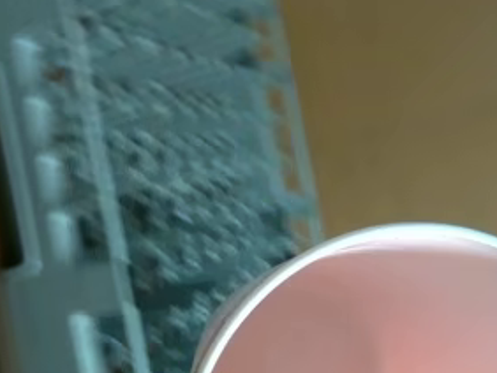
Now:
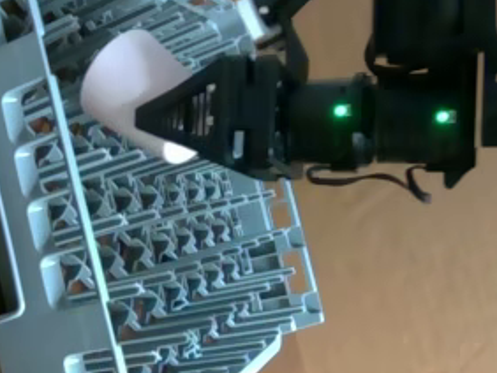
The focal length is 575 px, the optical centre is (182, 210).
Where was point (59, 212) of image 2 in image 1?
[72, 166]
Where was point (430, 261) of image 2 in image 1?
hidden
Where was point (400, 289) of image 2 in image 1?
hidden
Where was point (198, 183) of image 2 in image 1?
[212, 144]
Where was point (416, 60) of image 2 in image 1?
moved
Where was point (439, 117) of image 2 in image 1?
moved
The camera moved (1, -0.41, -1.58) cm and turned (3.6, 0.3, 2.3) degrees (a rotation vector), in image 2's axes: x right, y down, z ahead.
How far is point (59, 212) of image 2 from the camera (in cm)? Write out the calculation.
In image 1: (72, 166)
Lens distortion: small
Corrected for the turn = (72, 166) rotated by (-3.6, -0.3, -2.3) degrees = (68, 207)
Disparity in x = 68 - 59 = 9 px, too small to triangulate
Depth ≈ 39.9 cm
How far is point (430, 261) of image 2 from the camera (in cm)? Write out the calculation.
In image 1: hidden, so can't triangulate
Depth ≈ 87.5 cm
